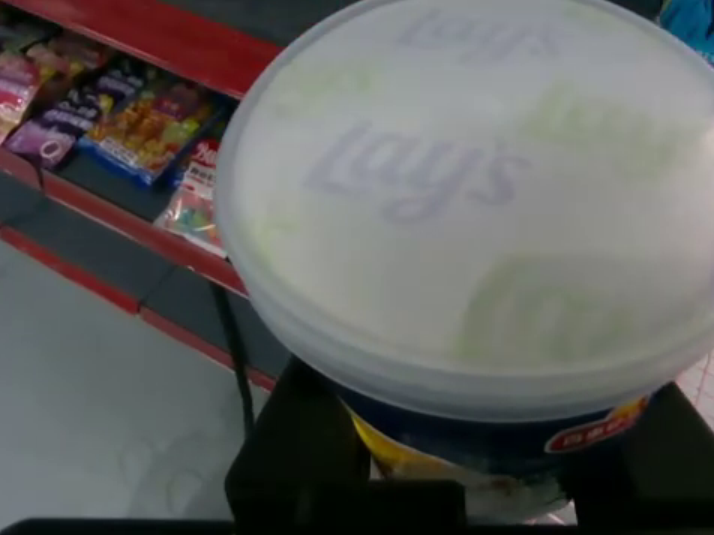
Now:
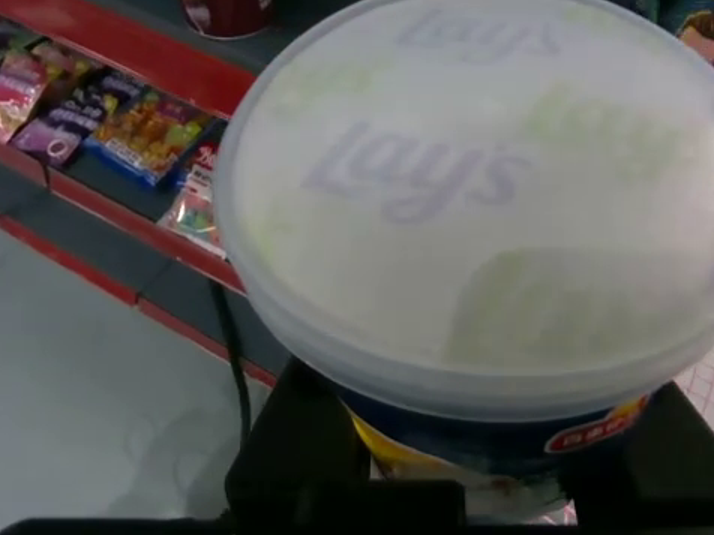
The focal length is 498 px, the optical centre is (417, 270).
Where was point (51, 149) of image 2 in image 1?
[44, 150]
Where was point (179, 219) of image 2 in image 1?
[175, 218]
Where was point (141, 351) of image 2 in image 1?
[144, 361]
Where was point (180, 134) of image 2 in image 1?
[177, 131]
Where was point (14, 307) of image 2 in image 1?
[15, 320]
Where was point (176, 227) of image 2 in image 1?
[172, 226]
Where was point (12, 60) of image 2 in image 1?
[6, 62]
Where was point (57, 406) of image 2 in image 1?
[58, 420]
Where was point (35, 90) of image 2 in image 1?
[28, 92]
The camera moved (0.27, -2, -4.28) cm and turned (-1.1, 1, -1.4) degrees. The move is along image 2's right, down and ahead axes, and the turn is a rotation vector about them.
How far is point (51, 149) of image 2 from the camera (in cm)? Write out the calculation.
Same point in image 1: (44, 150)
Lens distortion: small
Corrected for the turn = (44, 150) rotated by (1.1, -1, 1.4) degrees = (32, 129)
Shift in y = 129 - 149 = -20 px
Pixels from centre = 129 - 270 = -141 px
Depth = (focal length * move down - pixels from centre * move ahead) / shift = (498 * (-2) - (-141) * (-4.28)) / (-20) = (-996 - 603.48) / (-20) = -1599.48 / (-20) = 80.0 cm
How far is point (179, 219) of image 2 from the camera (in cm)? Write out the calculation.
Same point in image 1: (175, 218)
Lens distortion: small
Corrected for the turn = (175, 218) rotated by (1.1, -1, 1.4) degrees = (165, 202)
Shift in y = 202 - 219 = -17 px
Pixels from centre = 202 - 270 = -68 px
Depth = (focal length * move down - pixels from centre * move ahead) / shift = (498 * (-2) - (-68) * (-4.28)) / (-17) = (-996 - 291.04) / (-17) = -1287.04 / (-17) = 75.7 cm
